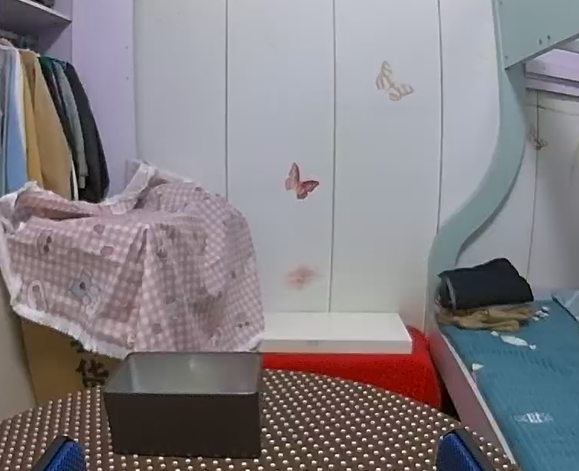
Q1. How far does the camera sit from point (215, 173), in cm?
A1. 179.8 cm

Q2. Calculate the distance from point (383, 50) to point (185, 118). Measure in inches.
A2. 31.3 in

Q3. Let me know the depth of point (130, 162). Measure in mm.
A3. 1727 mm

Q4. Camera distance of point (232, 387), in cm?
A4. 47.8 cm

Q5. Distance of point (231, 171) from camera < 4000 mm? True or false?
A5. true

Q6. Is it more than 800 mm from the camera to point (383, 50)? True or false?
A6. true

